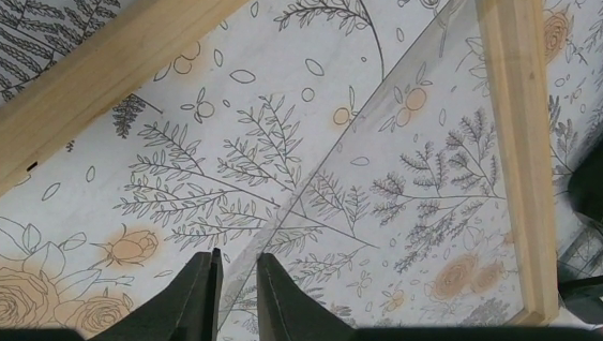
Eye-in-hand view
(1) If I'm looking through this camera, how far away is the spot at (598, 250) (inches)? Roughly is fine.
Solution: 17 inches
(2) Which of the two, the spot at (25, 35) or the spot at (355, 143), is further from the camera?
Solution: The spot at (355, 143)
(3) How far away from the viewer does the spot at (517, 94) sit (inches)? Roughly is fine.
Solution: 10 inches
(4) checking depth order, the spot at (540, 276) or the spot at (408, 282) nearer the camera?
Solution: The spot at (408, 282)
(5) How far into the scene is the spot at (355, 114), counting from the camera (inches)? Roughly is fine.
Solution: 8 inches
